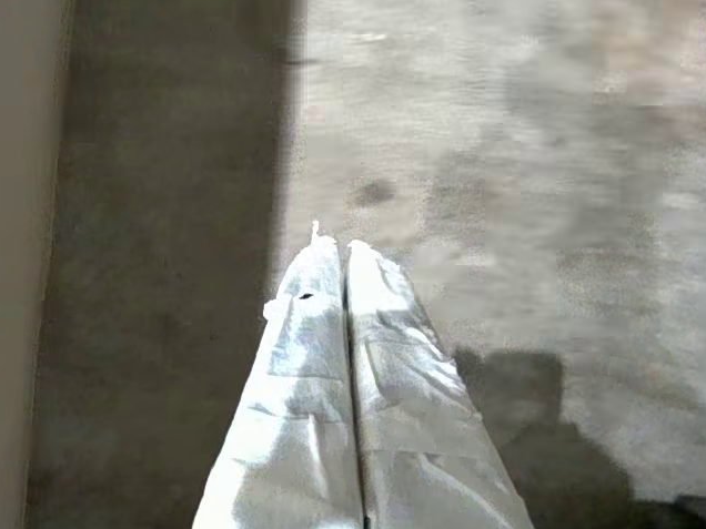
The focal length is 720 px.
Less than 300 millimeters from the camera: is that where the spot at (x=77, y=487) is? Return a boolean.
false
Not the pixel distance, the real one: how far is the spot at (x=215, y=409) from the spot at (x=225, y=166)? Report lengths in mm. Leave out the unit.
184
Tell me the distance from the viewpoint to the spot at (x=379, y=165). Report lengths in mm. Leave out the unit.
543
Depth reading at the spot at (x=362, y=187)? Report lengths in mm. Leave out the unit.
542
